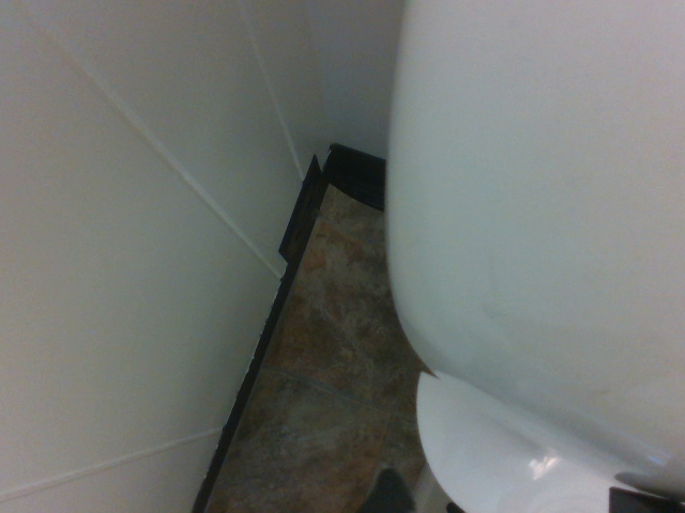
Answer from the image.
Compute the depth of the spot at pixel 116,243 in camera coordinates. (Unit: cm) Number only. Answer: 33.1
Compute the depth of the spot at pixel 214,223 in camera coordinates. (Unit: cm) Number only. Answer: 46.7
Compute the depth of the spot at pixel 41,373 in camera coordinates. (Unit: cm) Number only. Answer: 30.3
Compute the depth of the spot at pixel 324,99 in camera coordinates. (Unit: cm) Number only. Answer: 65.6
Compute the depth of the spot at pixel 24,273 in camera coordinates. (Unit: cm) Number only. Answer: 26.3
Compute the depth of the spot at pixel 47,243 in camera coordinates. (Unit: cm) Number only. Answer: 27.2
